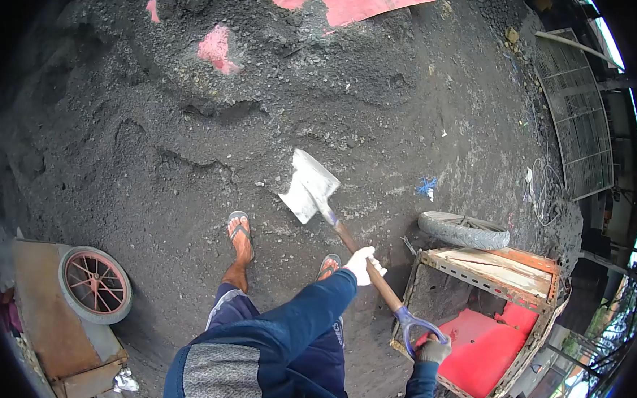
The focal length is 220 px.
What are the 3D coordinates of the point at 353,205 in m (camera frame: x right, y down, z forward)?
(0.180, 0.032, 1.149)

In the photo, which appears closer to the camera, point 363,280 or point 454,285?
point 363,280

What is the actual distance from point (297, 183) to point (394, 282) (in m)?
0.837

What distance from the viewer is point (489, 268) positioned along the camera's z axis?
0.621 metres

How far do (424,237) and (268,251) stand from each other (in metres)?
0.934

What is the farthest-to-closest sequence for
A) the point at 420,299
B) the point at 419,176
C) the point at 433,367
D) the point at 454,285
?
the point at 419,176
the point at 454,285
the point at 420,299
the point at 433,367

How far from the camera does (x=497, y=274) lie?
564 mm

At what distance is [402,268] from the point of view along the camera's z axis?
4.030ft

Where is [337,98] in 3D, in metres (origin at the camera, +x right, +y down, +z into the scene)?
(0.089, -0.472, 0.967)

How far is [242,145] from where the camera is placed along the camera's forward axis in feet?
2.852

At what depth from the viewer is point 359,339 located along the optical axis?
1.248 metres

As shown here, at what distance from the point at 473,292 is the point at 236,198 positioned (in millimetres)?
1546

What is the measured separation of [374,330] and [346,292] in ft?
3.450

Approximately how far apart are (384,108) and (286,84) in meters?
0.555

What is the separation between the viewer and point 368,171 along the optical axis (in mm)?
1164

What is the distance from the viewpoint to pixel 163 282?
102.1cm

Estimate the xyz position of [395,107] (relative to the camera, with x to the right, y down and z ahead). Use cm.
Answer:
(42.6, -51.3, 111.0)

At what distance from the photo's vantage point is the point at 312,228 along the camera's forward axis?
1.117m

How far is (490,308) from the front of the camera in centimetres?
100.3

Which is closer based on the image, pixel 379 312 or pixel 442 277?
pixel 442 277

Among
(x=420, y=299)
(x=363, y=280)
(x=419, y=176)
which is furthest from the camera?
(x=419, y=176)

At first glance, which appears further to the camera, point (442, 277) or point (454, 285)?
point (454, 285)

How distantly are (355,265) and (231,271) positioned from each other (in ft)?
1.516
